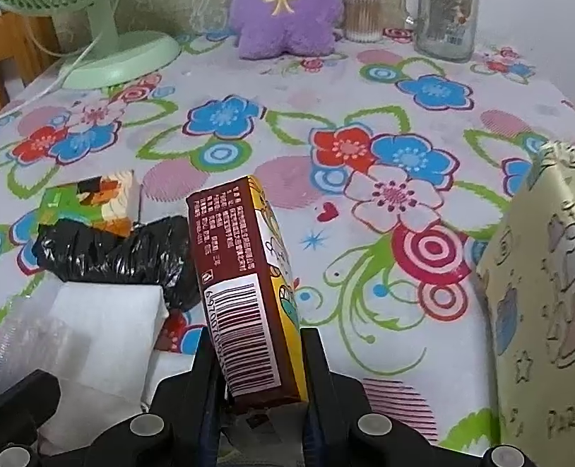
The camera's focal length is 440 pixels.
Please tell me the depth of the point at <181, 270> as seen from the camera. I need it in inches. 8.6 inches
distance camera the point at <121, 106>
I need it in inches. 16.9 inches
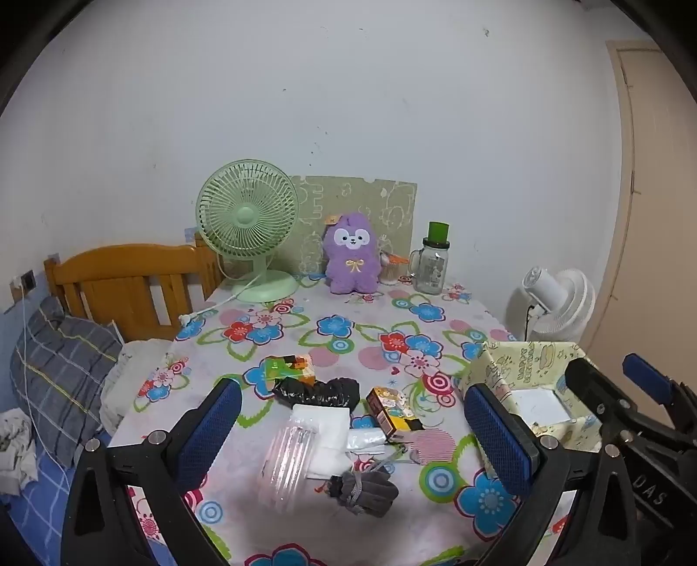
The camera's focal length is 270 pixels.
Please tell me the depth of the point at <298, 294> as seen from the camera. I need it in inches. 25.7 inches
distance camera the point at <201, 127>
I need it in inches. 21.5 inches
